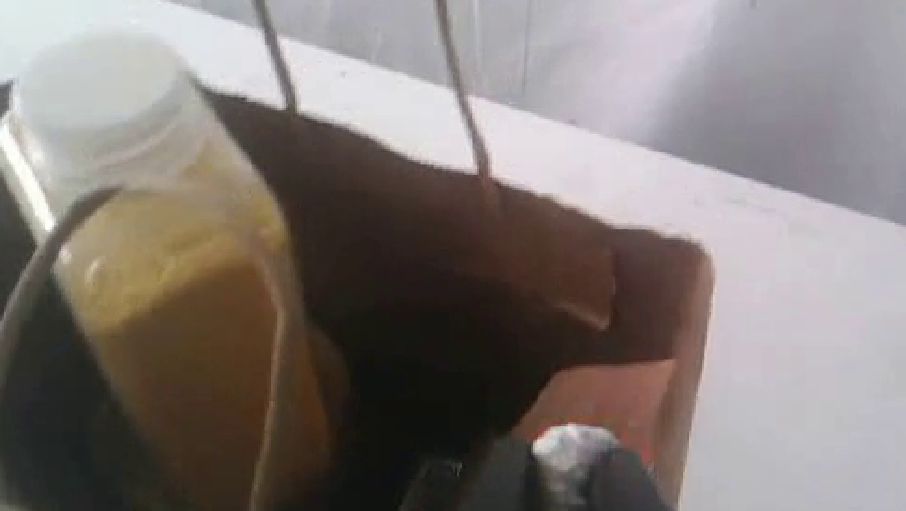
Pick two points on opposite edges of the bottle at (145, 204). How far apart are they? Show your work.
Actual size: about 12.8 cm
Endpoints: (74, 39), (255, 455)
Size in the image = sqrt((255 - 74)^2 + (455 - 39)^2) = 454 px
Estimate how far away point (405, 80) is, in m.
0.730
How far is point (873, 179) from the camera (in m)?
0.712
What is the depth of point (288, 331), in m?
0.253
